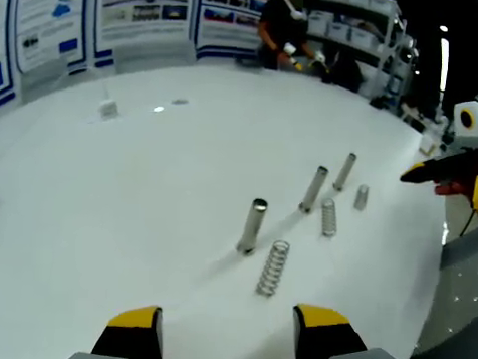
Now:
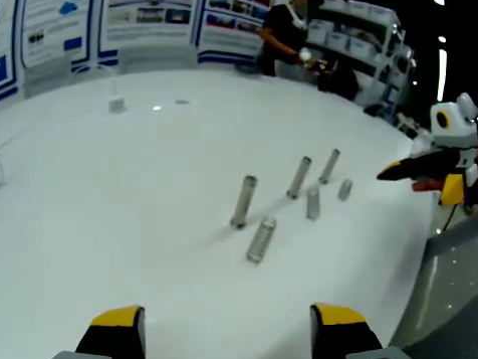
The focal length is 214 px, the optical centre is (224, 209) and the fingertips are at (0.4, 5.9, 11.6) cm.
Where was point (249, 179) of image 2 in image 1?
[258, 203]
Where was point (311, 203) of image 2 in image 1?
[327, 217]
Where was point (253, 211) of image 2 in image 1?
[263, 234]
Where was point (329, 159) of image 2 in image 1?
[345, 164]
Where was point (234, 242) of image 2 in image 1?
[242, 272]
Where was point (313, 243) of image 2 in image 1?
[330, 266]
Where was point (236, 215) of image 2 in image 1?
[244, 240]
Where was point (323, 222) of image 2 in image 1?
[340, 238]
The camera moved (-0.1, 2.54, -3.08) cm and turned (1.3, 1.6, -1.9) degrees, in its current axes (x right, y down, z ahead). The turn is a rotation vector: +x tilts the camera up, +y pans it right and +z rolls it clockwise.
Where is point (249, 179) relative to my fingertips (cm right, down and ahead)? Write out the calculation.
Same point in image 1: (258, 203)
Lens distortion: small
Without the rotation = (258, 203) rotated by (-1.3, -1.6, 1.9) degrees = (252, 209)
Disparity in y = 209 - 179 = 30 px
Pixels from centre = 209 - 209 = 0 px
Depth = (focal length × move down - pixels from centre × move ahead) / disparity = (214 × 2.54 - 0 × (-3.08)) / 30 = (543.56 - 0) / 30 = 543.56 / 30 = 18.1 cm
Right of the camera = (x - centre x) × depth / focal length = (249 - 224) × 18.1 / 214 = 2.1 cm
Down from the camera = (y - centre y) × depth / focal length = (179 - 209) × 18.1 / 214 = -2.5 cm
From the fingertips = (right, down, depth) - fingertips = (2.1, -2.5, 18.1) - (0.4, 5.9, 11.6) = (1.7, -8.4, 6.5) cm
Is that point where the fingertips would close? no
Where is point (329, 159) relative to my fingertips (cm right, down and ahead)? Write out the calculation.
Same point in image 1: (345, 164)
Lens distortion: significant, but it mostly cancels in the depth
Without the rotation = (345, 164) rotated by (-1.3, -1.6, 1.9) degrees = (338, 174)
Disparity in y = 174 - 159 = 15 px
Pixels from centre = 174 - 209 = -35 px
Depth = (focal length × move down - pixels from centre × move ahead) / disparity = (214 × 2.54 - (-35) × (-3.08)) / 15 = (543.56 - 107.8) / 15 = 435.76 / 15 = 29.1 cm
Right of the camera ≈ 16.1 cm
Down from the camera ≈ -7.6 cm
From the fingertips = (right, down, depth) - fingertips = (16.1, -7.6, 29.1) - (0.4, 5.9, 11.6) = (15.7, -13.5, 17.5) cm
Is that point where the fingertips would close? no
